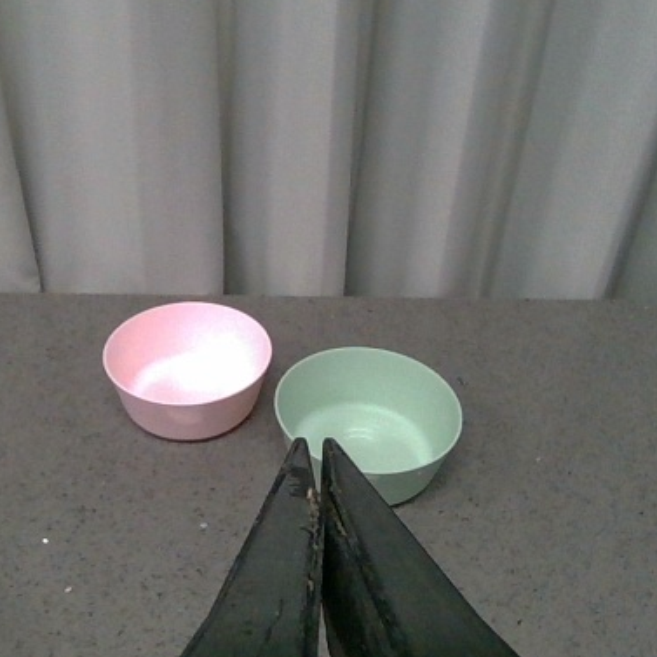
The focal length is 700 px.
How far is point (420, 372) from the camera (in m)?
0.478
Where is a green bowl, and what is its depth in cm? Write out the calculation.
Position in the image: (380, 401)
Edges: (278, 390), (451, 448)
Size in the image = sqrt((451 - 278)^2 + (448 - 390)^2) = 182 px
Physical size: about 11.7 cm
Distance = focal length * physical size / size in the image = 700 * 11.7 / 182 = 45.0 cm
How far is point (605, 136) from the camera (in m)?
0.577
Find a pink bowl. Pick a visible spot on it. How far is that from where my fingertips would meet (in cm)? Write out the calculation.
Where the fingertips would meet: at (294, 457), depth: about 10.0 cm
Pink bowl: at (187, 363), depth: about 55.0 cm
Ahead = object depth - fingertip depth = 55.0 - 10.0 = 45.0 cm
Right of the fingertips: about -4.9 cm
Down from the fingertips: about 2.7 cm
Total distance = sqrt(ahead^2 + right^2 + down^2) = sqrt(45.0^2 + (-4.9)^2 + 2.7^2) = 45.3 cm
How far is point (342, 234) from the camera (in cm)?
62.6
